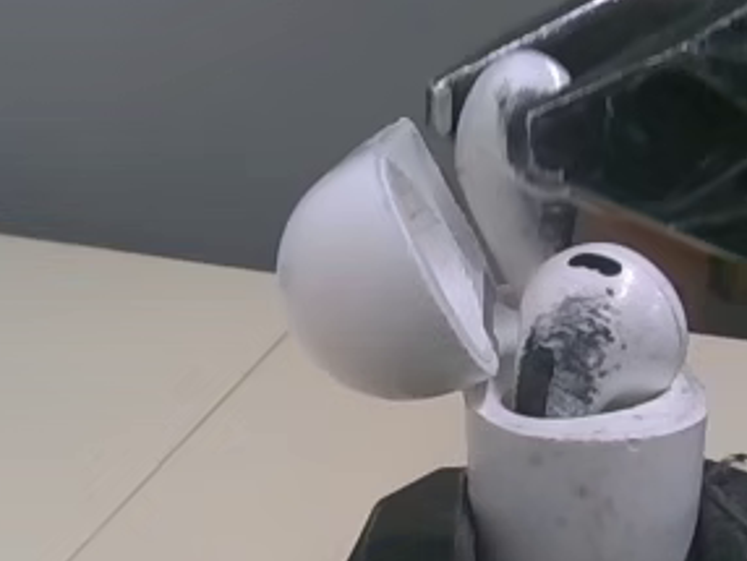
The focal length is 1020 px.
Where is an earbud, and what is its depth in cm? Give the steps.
Position in the image: (604, 324)
Edges: (599, 243), (599, 410)
Span in the image = 410 − 243 = 167 px
Real span ≈ 1.4 cm
Distance = focal length × real span ÷ span in the image = 1020 × 1.4 ÷ 167 = 8.6 cm
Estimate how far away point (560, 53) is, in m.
0.091
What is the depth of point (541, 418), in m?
0.080
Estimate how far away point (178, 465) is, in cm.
40.3
